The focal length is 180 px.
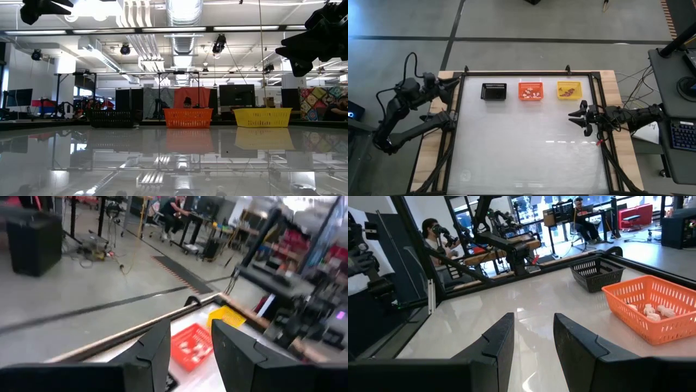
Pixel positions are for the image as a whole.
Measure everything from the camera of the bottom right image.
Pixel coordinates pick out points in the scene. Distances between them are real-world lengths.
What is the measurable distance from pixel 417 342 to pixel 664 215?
185.31 inches

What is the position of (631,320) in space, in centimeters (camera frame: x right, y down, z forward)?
(19.8, 4.8, 32.0)

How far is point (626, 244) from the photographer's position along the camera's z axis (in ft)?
12.422

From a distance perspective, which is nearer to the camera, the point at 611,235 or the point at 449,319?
the point at 449,319

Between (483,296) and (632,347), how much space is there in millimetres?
570

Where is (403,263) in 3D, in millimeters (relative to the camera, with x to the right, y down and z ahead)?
(-2153, -545, 3220)

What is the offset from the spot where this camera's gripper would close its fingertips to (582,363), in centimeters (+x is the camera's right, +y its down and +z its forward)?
(1.4, 0.9, -3.9)

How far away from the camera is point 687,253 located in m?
2.615

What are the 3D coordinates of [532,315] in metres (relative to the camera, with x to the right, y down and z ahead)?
(0.030, 0.059, 0.486)

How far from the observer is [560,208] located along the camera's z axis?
10.979 feet

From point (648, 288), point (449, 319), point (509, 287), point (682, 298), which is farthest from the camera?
point (509, 287)

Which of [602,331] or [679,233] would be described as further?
[679,233]

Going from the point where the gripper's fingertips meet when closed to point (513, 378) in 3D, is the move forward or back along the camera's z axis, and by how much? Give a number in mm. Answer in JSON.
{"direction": "forward", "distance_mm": 193}

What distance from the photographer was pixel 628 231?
3890 millimetres

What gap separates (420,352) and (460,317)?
17.1cm

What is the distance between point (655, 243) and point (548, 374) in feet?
13.477

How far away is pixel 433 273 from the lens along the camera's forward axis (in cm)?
74.2

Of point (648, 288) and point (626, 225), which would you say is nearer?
point (648, 288)

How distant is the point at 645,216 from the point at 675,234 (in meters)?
0.874

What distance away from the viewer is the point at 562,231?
3.681 meters

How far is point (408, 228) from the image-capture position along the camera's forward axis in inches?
26.73

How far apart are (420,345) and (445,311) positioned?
0.215m

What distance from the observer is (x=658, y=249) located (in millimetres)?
3080

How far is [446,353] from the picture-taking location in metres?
0.430

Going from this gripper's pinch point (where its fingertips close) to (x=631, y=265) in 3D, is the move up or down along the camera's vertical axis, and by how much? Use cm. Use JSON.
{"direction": "up", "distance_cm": 12.0}

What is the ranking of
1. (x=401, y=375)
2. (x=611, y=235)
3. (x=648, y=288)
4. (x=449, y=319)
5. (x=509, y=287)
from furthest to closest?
(x=611, y=235), (x=509, y=287), (x=449, y=319), (x=648, y=288), (x=401, y=375)

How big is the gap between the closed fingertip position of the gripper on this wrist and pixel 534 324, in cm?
33.8
